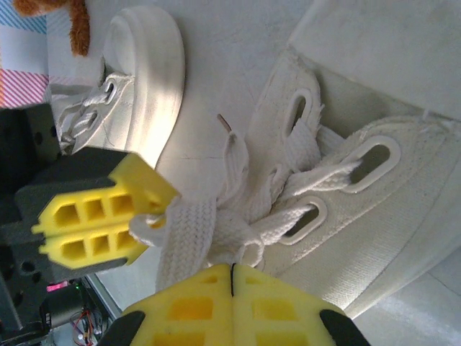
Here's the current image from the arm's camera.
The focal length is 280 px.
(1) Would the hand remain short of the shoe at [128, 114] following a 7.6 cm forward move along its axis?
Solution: Yes.
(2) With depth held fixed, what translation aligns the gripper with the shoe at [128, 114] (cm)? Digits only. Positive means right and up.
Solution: (-8.5, +1.2)
